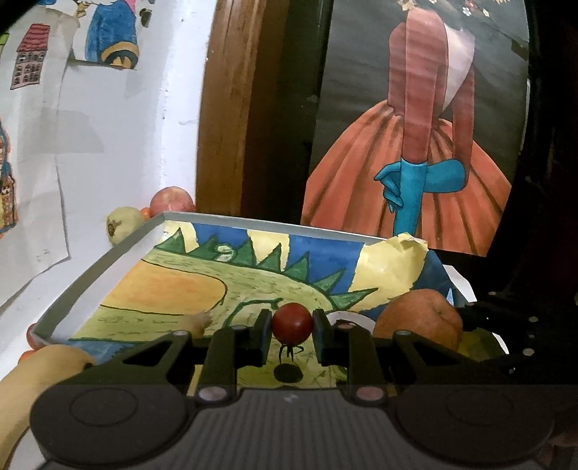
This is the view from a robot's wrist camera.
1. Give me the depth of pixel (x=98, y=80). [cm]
19.7 centimeters
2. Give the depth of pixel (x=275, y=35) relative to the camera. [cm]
39.4 centimeters
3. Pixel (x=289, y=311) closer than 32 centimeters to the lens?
yes
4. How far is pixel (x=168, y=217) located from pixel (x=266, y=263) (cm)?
15.1 centimeters
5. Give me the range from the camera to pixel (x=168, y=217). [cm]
33.5 centimeters
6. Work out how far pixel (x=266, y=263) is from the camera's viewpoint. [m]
0.317 meters
